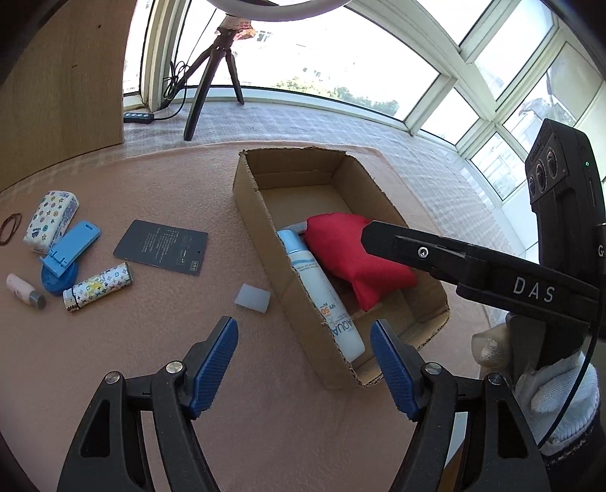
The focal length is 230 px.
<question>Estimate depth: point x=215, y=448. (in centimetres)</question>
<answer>I'd estimate 13.5 centimetres.</answer>
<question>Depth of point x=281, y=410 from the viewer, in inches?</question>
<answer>It's roughly 6.9 inches from the lens.</answer>
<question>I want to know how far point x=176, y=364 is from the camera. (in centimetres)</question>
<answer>Close to 7.0 centimetres.</answer>
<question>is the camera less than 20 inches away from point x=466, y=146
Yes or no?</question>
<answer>No</answer>
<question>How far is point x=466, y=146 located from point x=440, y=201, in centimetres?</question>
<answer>It's about 108.2 centimetres.</answer>
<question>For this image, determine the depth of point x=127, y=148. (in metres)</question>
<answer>0.250 metres.</answer>
